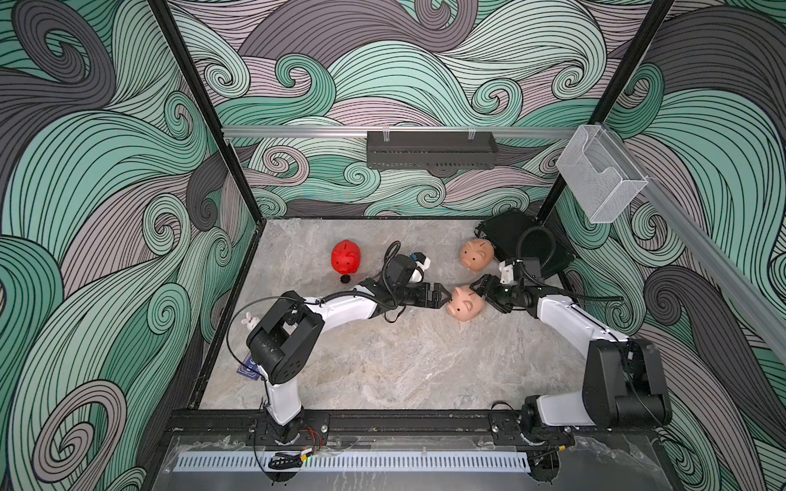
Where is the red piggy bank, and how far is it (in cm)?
(346, 258), 100.3 cm
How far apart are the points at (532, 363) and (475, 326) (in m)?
0.184
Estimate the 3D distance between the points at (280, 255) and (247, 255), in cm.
16.4
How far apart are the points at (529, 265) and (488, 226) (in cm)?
42.7
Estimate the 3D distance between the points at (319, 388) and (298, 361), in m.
0.391
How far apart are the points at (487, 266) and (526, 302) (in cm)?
38.9
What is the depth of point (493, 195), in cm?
120.0
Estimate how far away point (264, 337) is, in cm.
49.4
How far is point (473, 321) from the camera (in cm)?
94.1
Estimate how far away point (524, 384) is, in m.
0.823
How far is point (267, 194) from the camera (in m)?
1.197
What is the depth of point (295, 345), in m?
0.472
